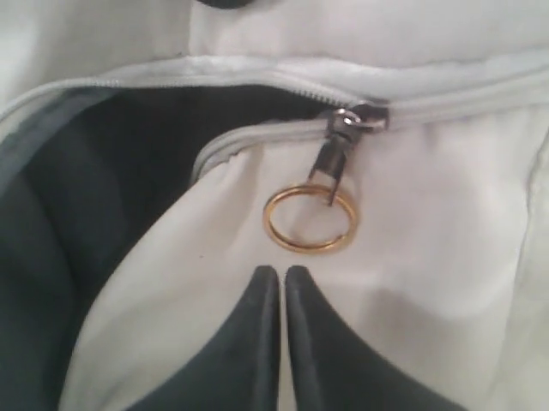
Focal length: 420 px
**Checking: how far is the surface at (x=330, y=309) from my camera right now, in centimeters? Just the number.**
9.2

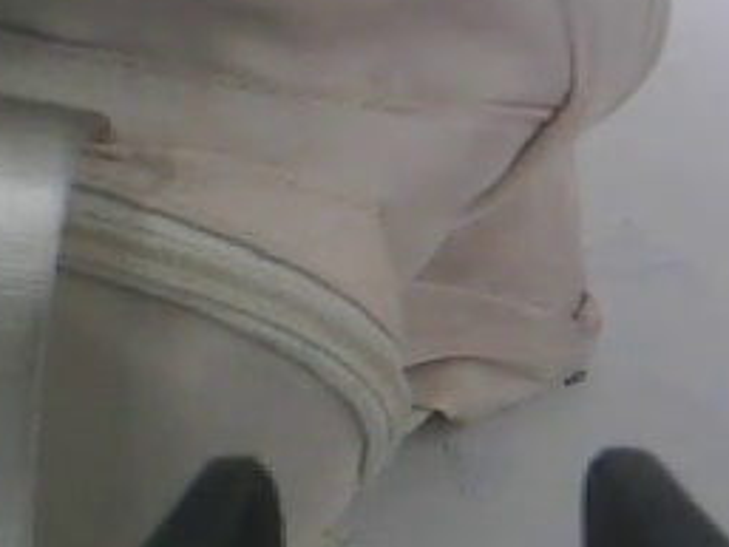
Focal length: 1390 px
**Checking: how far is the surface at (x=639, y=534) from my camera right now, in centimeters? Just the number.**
10.1

